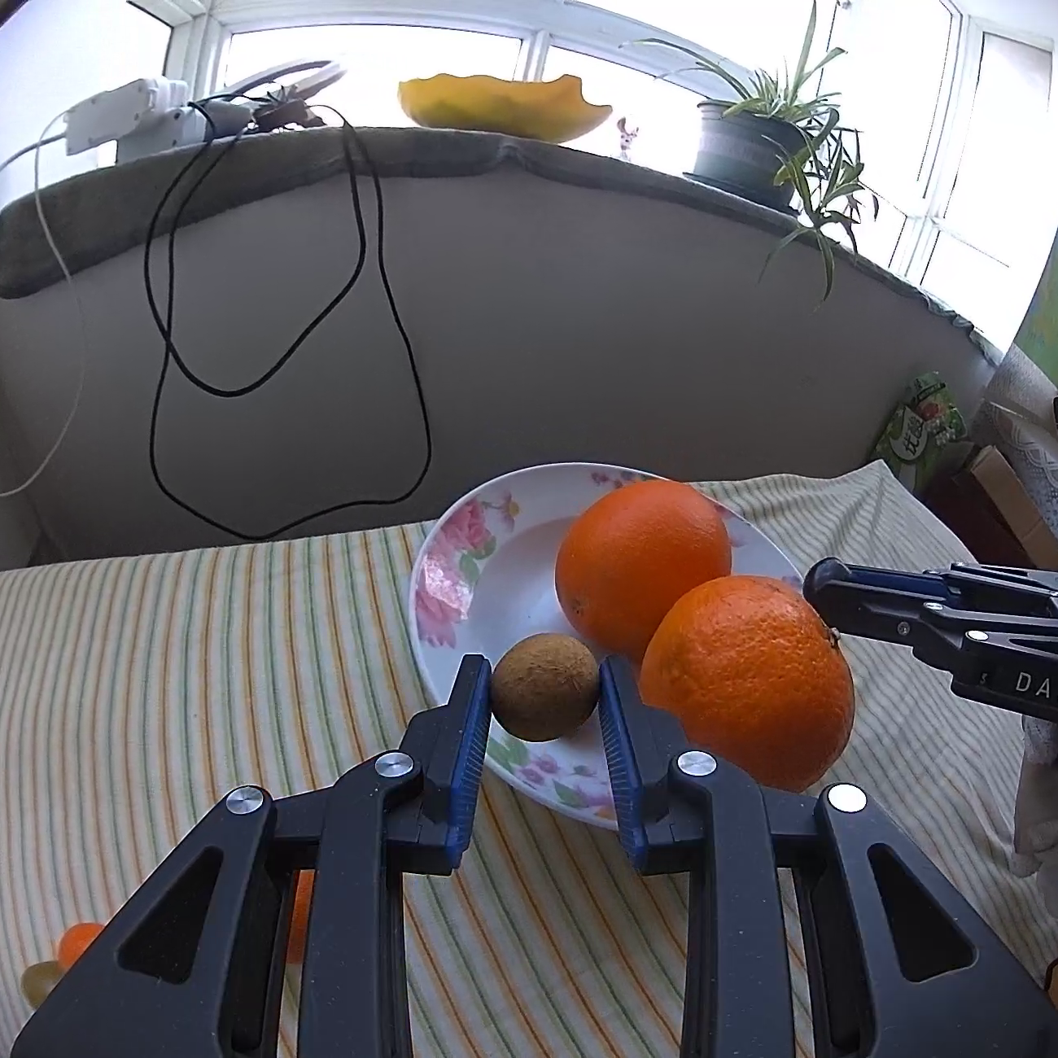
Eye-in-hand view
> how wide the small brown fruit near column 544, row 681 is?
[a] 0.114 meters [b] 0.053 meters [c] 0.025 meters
c
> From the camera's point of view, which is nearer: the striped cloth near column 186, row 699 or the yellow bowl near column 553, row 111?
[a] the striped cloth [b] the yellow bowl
a
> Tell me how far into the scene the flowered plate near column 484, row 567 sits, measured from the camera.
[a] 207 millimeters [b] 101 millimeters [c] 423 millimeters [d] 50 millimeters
a
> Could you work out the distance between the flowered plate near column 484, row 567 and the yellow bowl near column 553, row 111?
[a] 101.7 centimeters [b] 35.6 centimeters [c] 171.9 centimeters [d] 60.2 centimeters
b
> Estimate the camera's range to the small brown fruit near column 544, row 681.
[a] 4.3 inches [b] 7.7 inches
a
